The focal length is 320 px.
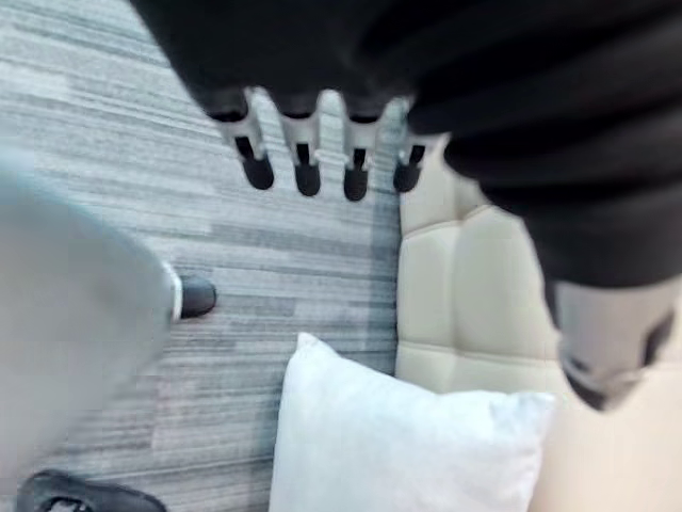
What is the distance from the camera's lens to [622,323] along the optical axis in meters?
0.09

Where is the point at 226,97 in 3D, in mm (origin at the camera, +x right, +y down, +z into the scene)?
(-35, -48, 91)

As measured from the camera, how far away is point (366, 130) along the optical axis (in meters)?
0.14

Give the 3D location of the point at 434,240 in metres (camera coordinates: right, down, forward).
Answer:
(0.134, -0.040, 0.501)

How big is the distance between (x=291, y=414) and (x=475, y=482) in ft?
0.89

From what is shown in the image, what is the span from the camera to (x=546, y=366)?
31.7 centimetres

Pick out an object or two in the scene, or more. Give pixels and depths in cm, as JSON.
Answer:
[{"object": "white cushion", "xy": [405, 449], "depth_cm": 30.8}]

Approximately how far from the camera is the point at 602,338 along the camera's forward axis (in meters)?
0.09

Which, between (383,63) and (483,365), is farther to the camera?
(483,365)

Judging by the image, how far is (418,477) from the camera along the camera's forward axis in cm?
28.9

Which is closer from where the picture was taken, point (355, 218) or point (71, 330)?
point (71, 330)

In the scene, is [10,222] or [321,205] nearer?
[10,222]

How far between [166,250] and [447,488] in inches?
17.93

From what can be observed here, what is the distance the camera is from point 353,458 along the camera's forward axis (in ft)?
1.12

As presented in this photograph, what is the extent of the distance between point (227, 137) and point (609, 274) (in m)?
0.13

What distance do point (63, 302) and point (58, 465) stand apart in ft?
1.42

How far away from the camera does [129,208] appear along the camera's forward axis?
0.46 metres

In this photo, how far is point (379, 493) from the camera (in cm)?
30.6
